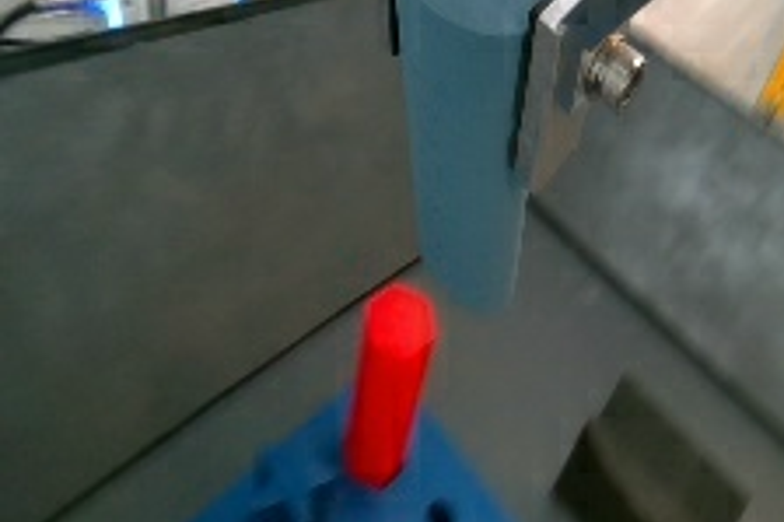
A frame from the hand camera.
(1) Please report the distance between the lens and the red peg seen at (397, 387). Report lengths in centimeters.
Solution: 31.2 cm
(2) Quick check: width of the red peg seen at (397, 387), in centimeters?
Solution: 3.9 cm
